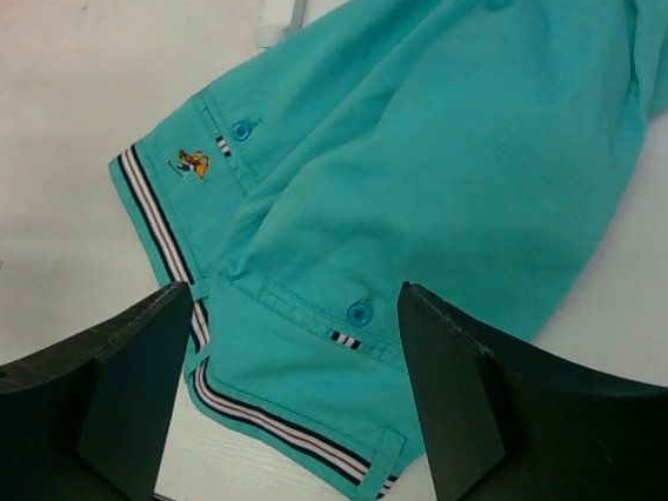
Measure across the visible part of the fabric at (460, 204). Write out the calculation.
Real span ≈ 27.7 cm
Opposite edges: (287, 41), (561, 298)
Span in the image = √((561 - 287)² + (298 - 41)²) = 376 px
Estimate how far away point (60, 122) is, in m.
0.451
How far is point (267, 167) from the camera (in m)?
0.365
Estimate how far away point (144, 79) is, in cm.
43.5
